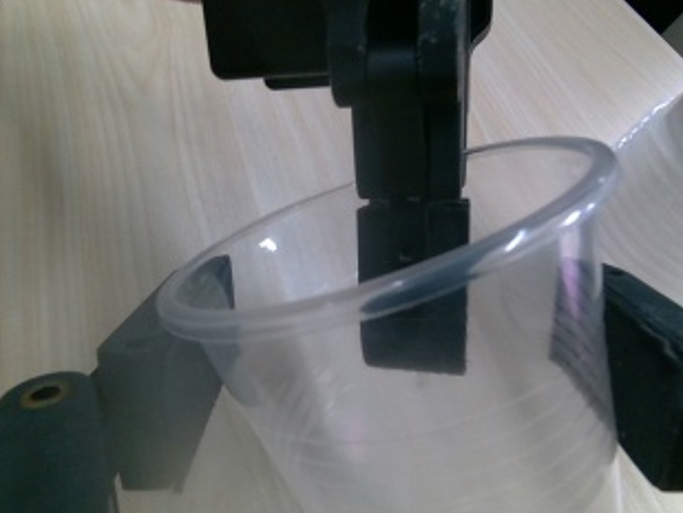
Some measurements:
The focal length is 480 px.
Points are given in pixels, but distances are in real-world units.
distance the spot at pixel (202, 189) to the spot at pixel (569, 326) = 170 millimeters
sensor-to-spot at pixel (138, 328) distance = 79 millimeters
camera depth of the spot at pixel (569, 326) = 72 millimeters
